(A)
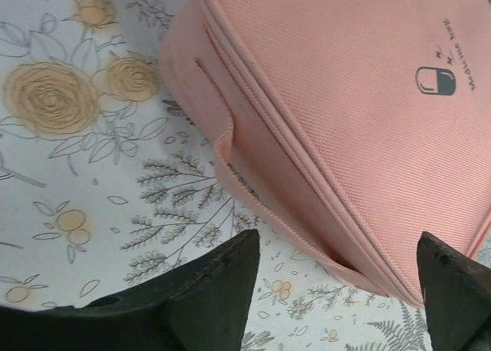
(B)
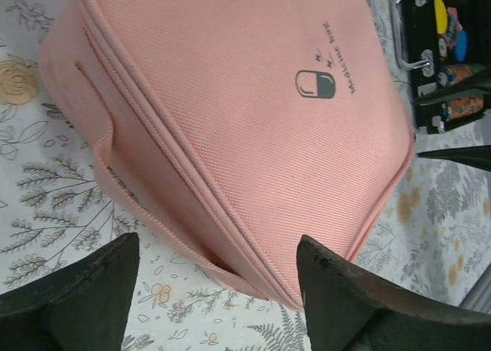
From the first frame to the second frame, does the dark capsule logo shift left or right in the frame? left
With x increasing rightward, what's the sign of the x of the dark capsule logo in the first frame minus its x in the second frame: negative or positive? positive
